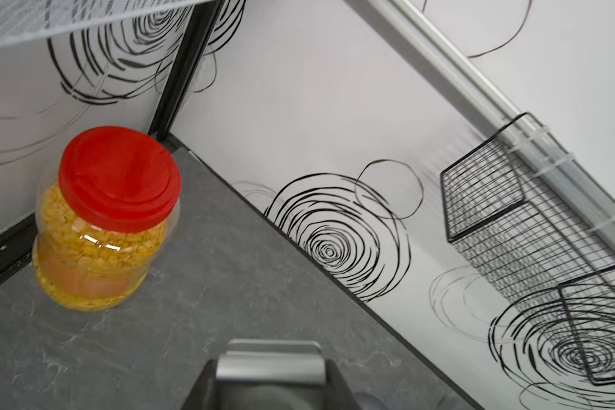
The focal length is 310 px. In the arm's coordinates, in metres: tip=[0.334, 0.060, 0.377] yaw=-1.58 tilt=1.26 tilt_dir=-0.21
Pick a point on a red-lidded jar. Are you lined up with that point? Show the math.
Red-lidded jar: at (107, 213)
Spot straight below the gripper: (271, 370)
Gap right in the image ≈ -0.062 m
Gap up in the image ≈ 0.146 m
Image right, in the arm's axes = (cos(yaw), sin(yaw)) = (cos(-1.58), sin(-1.58)) = (-0.009, -1.000)
Image up, in the arm's axes = (-sin(yaw), cos(yaw)) = (1.000, -0.009)
Move = gap right · image right + gap up · image up = -0.062 · (-0.009, -1.000) + 0.146 · (1.000, -0.009) = (0.147, 0.061) m
New position = tip + move = (0.334, 0.060) + (0.147, 0.061) = (0.481, 0.121) m
Length of the move = √(0.147² + 0.061²) = 0.159 m
Lined up (within 0.02 m)? 0.159 ≥ 0.02, so no
